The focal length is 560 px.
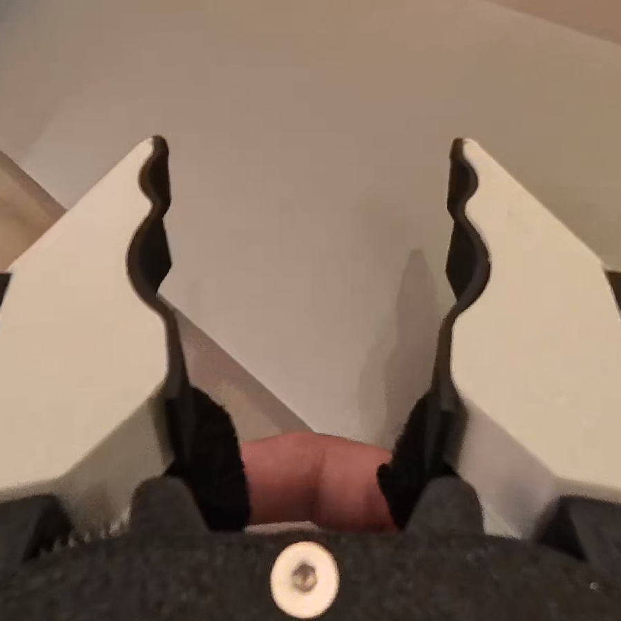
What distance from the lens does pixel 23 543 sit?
0.204 ft

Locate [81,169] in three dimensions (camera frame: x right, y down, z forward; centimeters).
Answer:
(-11.3, -7.1, 26.6)

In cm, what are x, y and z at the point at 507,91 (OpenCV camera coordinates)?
(7.5, -8.4, 19.9)

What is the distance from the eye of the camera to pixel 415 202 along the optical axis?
0.671 feet

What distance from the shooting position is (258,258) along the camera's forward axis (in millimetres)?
223

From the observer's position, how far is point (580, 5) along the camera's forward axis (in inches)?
7.61

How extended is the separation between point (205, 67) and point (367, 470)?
0.192 meters

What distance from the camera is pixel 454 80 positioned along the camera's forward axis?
0.207 meters

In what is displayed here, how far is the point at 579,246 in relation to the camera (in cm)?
9.4

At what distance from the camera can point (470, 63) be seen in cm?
20.5

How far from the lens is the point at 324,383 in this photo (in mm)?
206

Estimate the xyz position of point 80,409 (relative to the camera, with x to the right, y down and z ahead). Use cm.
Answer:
(-2.8, 1.1, 7.3)

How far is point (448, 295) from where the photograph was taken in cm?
19.5

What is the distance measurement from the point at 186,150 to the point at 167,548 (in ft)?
0.709
